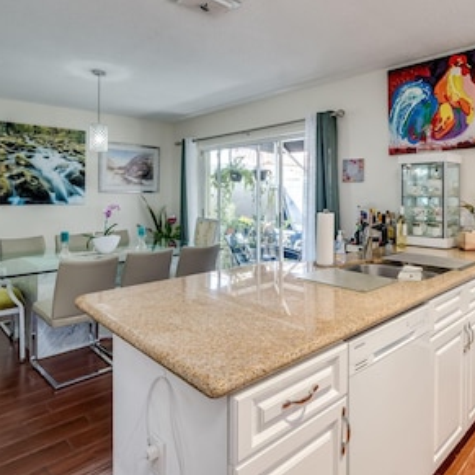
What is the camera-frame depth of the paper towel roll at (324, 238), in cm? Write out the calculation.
Edges: (325, 210), (325, 266)
True size parallel to the image plane: about 31.2 cm
Size in the image = 266 - 210 = 56 px
Focal length: about 380 px
Depth = focal length * true size / size in the image = 380 * 31.2 / 56 = 211.7 cm
